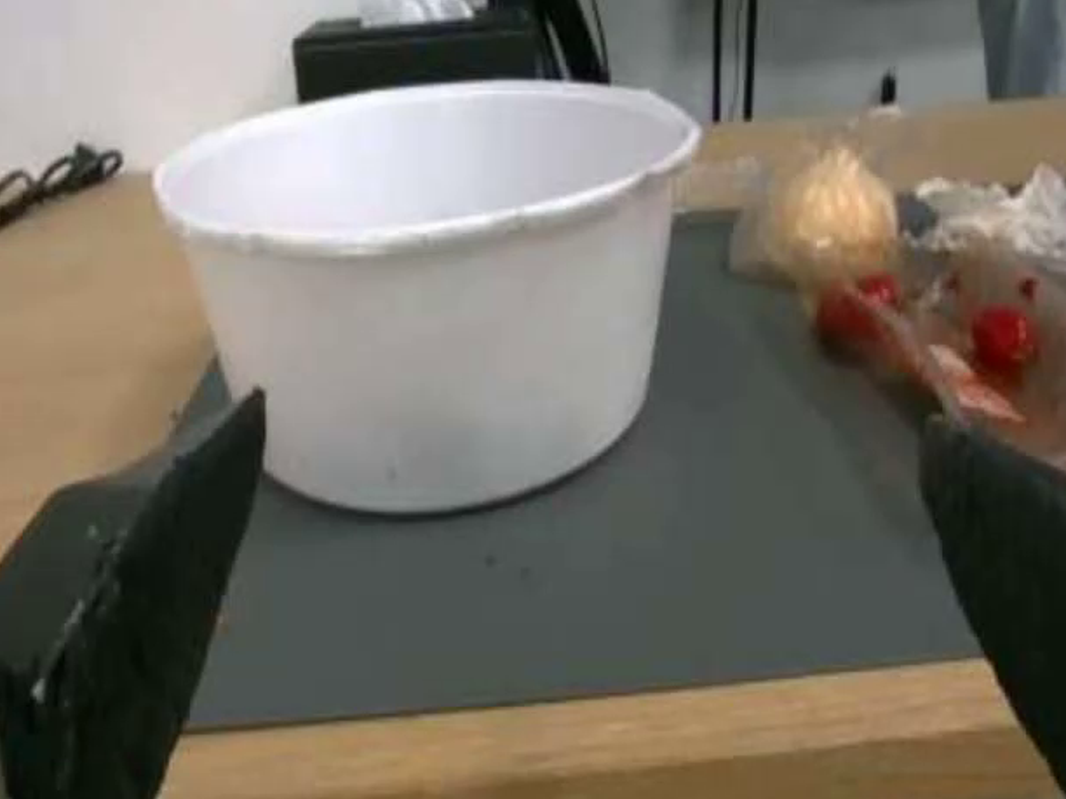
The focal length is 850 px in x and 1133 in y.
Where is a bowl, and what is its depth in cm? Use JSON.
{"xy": [439, 284], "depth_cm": 28.5}
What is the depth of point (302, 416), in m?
0.317
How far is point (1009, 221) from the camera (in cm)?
48.1
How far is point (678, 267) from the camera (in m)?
0.519
